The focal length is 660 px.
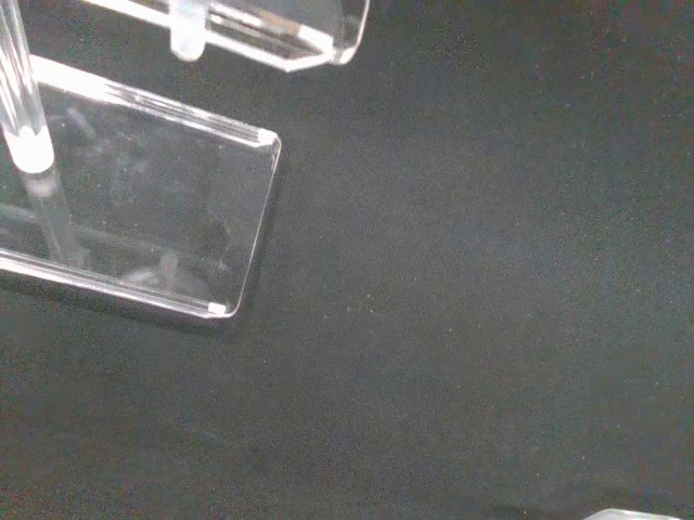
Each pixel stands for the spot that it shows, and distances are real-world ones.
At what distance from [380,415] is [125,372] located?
11.0cm

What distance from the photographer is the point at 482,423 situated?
308 millimetres

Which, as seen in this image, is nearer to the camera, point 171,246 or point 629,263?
point 171,246

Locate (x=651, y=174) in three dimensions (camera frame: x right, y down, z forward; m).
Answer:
(0.176, -0.051, 0.390)

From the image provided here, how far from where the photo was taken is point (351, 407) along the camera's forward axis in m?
0.294

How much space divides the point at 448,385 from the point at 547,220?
11.1 cm

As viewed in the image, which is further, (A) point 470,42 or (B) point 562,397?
(A) point 470,42

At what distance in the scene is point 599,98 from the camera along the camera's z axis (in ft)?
1.309

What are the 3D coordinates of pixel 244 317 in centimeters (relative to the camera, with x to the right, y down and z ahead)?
(-4.7, 2.5, 29.4)

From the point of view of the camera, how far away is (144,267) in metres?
0.288

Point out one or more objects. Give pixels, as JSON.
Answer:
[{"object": "clear stand", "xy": [142, 184]}]

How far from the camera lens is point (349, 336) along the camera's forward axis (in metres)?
0.305

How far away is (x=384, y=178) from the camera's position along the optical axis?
1.111 ft

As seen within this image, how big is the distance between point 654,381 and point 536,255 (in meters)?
0.088

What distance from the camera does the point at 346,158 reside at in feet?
1.104

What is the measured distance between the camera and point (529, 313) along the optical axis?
1.100 feet

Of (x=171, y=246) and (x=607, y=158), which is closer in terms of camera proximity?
(x=171, y=246)

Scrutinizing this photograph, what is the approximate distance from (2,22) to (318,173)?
0.158 metres
